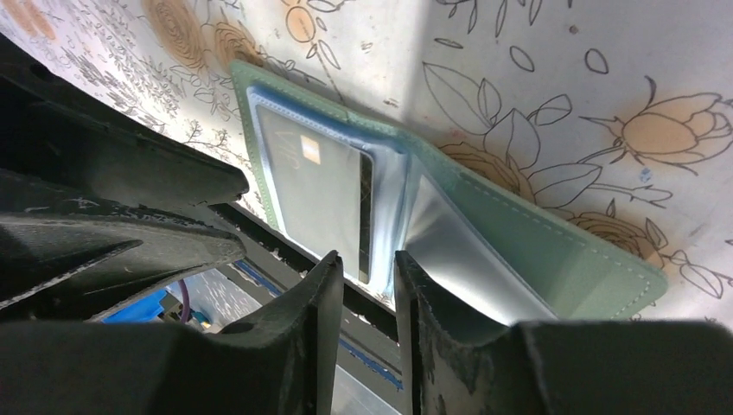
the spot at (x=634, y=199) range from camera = 9.1 cm
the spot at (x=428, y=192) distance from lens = 12.6 cm
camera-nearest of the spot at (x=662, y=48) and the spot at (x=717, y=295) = The spot at (x=662, y=48)
